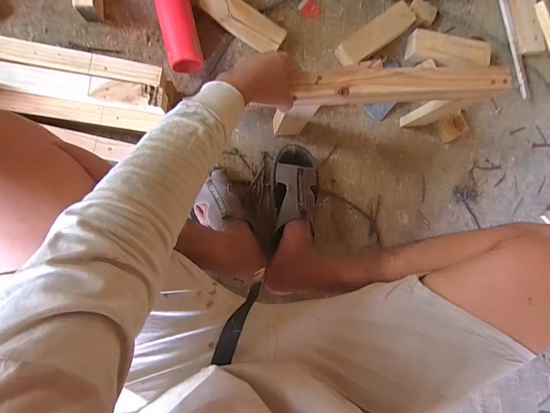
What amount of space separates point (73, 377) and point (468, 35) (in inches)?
39.84

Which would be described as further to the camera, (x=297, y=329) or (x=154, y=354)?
(x=297, y=329)

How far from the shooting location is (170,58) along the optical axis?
639mm

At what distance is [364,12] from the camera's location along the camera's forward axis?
2.487 feet

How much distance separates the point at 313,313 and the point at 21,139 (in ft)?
1.33

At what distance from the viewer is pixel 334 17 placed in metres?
0.75

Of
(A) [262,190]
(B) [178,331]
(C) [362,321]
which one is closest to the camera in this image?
(B) [178,331]

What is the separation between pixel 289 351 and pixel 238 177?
0.39 m

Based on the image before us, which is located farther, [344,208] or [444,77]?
[344,208]

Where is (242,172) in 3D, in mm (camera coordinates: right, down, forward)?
(-74, -76, 716)

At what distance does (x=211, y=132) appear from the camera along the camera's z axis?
344 millimetres

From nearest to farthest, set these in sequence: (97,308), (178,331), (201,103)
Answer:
(97,308) < (201,103) < (178,331)

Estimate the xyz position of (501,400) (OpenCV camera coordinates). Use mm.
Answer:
(555, 471, 818)

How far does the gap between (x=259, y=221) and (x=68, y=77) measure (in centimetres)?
45.1

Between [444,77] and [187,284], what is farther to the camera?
[444,77]

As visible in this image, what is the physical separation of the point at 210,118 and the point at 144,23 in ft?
1.64

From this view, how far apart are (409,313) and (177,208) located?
32.8cm

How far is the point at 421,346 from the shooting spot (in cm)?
41.4

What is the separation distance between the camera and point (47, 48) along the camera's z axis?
55.5 centimetres

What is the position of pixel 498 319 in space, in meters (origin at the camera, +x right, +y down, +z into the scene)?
(0.284, 0.143, 0.418)

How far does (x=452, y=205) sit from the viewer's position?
78.7cm

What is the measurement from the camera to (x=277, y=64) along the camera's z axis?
1.407 feet

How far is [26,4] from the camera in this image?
64.6 cm
